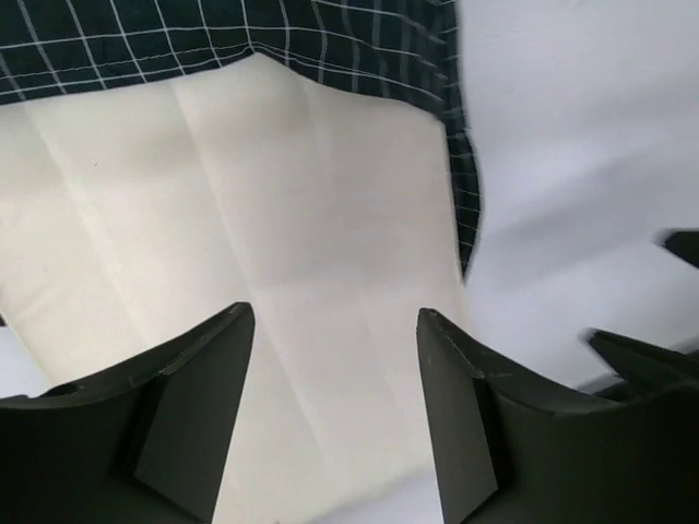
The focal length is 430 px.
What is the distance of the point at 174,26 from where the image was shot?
0.245 m

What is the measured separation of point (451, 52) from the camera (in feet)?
0.983

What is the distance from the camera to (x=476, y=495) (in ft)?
0.255

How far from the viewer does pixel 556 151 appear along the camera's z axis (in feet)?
1.184

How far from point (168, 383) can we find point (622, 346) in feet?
0.734

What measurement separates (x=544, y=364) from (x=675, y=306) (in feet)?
0.561

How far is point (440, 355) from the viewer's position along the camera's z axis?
0.109m

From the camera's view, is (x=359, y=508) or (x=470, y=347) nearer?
(x=470, y=347)

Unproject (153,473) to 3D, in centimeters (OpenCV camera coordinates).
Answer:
(-3.5, 3.7, 7.5)

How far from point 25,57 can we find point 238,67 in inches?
4.47

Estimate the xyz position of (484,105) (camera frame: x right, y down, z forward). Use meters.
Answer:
(0.101, -0.122, 0.327)

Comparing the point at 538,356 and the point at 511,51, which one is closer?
the point at 511,51

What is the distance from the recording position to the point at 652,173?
1.317 ft

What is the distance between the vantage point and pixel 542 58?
0.330 meters

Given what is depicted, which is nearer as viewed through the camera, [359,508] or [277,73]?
[277,73]

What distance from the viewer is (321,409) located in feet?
1.301

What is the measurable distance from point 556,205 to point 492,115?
0.110 meters

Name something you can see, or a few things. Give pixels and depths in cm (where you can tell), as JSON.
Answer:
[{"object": "pillow", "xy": [272, 209]}, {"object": "pillowcase", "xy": [218, 43], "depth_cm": 25.7}]
